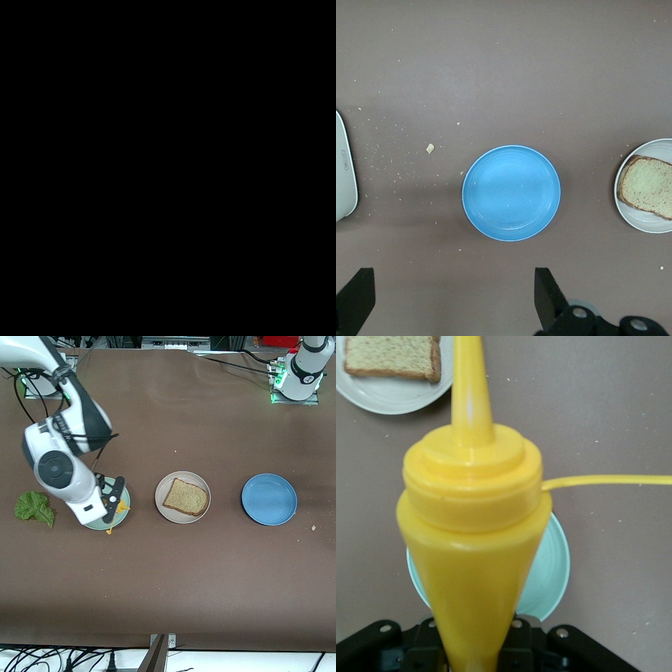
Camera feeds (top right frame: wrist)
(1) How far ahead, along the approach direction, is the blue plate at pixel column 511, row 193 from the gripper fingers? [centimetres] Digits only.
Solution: 39.9
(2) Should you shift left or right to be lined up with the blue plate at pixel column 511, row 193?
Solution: right
